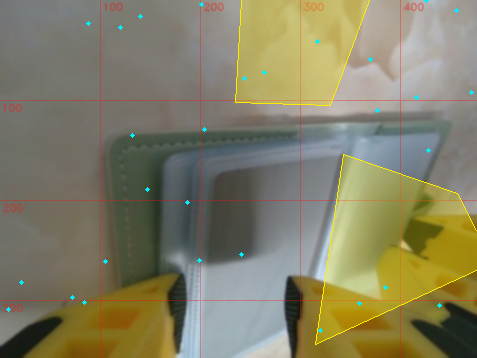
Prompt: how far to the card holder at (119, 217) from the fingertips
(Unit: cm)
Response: roughly 4.3 centimeters

